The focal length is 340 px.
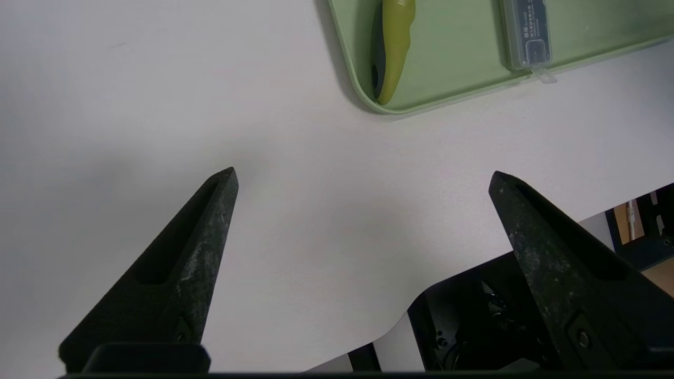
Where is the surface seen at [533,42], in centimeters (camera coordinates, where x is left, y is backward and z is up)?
(-16.3, -27.9, 12.4)

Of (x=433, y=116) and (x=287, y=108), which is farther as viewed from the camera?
(x=433, y=116)

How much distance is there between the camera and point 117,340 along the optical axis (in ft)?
0.208

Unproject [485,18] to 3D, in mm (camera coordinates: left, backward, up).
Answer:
(-125, -284, 146)

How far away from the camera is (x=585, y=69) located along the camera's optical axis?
31.5cm

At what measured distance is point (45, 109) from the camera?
0.701 feet

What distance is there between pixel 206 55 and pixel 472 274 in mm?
371

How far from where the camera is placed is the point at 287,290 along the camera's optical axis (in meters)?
0.255

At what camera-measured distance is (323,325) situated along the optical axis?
0.263m

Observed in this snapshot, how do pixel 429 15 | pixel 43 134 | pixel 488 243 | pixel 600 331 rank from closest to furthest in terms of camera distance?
pixel 600 331 < pixel 43 134 < pixel 429 15 < pixel 488 243

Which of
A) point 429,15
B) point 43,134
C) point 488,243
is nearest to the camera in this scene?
point 43,134

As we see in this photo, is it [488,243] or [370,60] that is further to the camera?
[488,243]

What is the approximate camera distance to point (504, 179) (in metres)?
0.116

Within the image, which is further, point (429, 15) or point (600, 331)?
point (429, 15)

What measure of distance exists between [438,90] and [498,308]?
29.9 centimetres

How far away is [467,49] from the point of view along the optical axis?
28.1 cm

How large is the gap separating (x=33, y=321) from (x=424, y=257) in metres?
0.277

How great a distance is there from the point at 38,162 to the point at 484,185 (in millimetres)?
328

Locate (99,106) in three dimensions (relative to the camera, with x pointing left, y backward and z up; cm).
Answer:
(15.6, -22.1, 5.6)

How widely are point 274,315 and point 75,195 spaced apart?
0.157 meters

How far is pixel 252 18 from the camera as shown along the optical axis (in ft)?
0.793

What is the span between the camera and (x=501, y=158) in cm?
29.6

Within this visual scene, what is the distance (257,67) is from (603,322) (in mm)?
238
